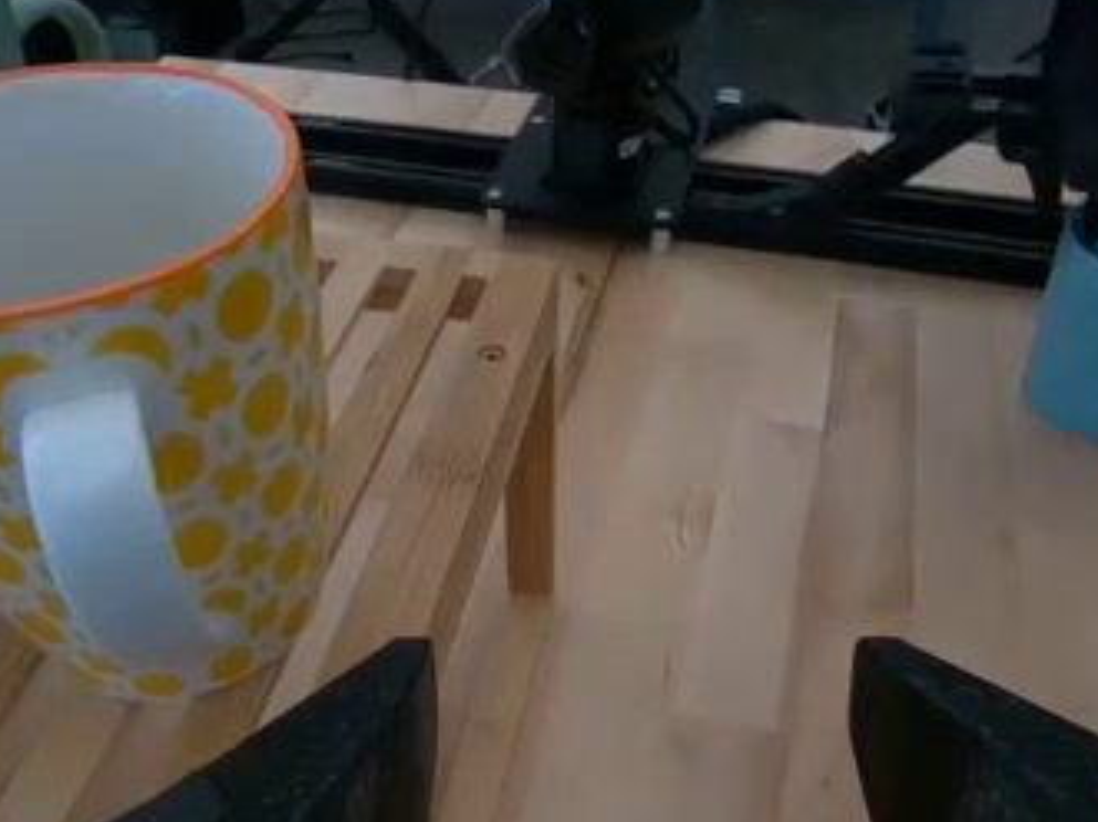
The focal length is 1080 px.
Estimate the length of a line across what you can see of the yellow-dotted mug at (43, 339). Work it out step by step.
Physical size ≈ 11.9 cm
Edges: (10, 70), (86, 679)
Apparent size = √((86 - 10)² + (679 - 70)²) = 614 px
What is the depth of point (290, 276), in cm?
17.7
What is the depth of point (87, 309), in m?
0.151
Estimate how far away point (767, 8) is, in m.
2.995
